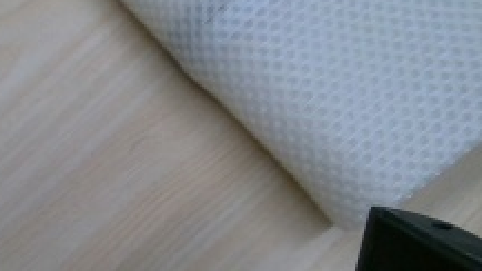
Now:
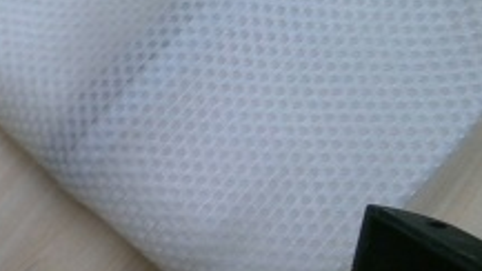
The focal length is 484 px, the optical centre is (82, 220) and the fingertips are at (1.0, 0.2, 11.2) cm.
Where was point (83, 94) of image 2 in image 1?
out of view
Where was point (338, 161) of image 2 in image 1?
[468, 55]
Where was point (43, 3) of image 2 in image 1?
out of view
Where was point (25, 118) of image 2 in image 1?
[152, 4]
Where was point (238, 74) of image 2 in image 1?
out of view
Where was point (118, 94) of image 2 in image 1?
out of view
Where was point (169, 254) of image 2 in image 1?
[278, 138]
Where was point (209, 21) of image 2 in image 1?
out of view
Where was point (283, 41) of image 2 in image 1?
out of view
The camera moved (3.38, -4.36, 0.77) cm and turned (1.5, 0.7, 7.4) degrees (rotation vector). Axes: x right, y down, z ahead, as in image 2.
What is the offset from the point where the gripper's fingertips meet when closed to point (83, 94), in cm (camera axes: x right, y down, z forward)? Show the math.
Same point in image 1: out of view, so can't triangulate
Estimated depth ≈ 16.0 cm
Right of the camera = (x - centre x) × depth / focal length = (83 - 82) × 16.0 / 484 = 0.0 cm
Down from the camera = (y - centre y) × depth / focal length = (94 - 220) × 16.0 / 484 = -4.2 cm
Offset = (right, down, depth) - fingertips = (0.0, -4.2, 16.0) - (1.0, 0.2, 11.2) = (-1.0, -4.4, 4.8) cm
Would the fingertips close on that exact spot? no
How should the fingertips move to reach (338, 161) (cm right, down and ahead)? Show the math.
Same point in image 1: (468, 55)
Lens distortion: small
Without the rotation = (468, 55) rotated by (-1.5, -0.7, -7.4) degrees = (432, 24)
Disparity in y = 24 - 161 = -137 px
Pixels from centre = 24 - 220 = -196 px
Depth = (focal length × move down - pixels from centre × move ahead) / disparity = (484 × (-4.36) - (-196) × 0.77) / (-137) = (-2110.24 - (-150.92)) / (-137) = -1959.32 / (-137) = 14.3 cm
Right of the camera = (x - centre x) × depth / focal length = (338 - 82) × 14.3 / 484 = 7.6 cm
Down from the camera = (y - centre y) × depth / focal length = (161 - 220) × 14.3 / 484 = -1.7 cm
Offset = (right, down, depth) - fingertips = (7.6, -1.7, 14.3) - (1.0, 0.2, 11.2) = (6.6, -1.9, 3.1) cm
Would the fingertips close on that exact spot? no
